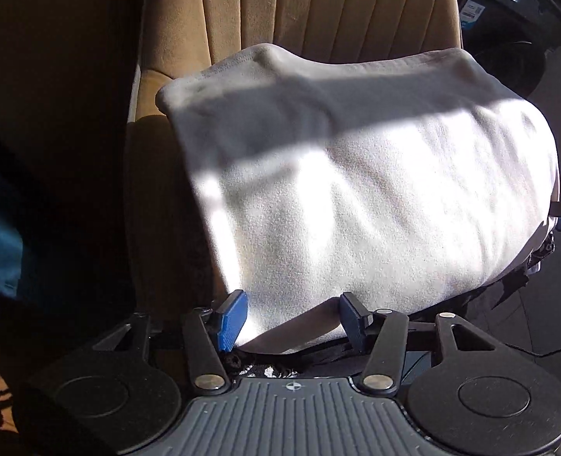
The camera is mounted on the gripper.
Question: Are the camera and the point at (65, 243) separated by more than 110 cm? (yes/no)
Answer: No

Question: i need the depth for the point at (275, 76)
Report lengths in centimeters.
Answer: Roughly 21.3 cm

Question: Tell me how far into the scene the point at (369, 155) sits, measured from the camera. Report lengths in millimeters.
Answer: Roughly 170 mm

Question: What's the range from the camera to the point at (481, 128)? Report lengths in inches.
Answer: Roughly 7.9 in

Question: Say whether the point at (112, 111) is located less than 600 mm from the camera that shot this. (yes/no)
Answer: Yes

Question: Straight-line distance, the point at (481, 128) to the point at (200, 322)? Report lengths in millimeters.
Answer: Roughly 264 mm

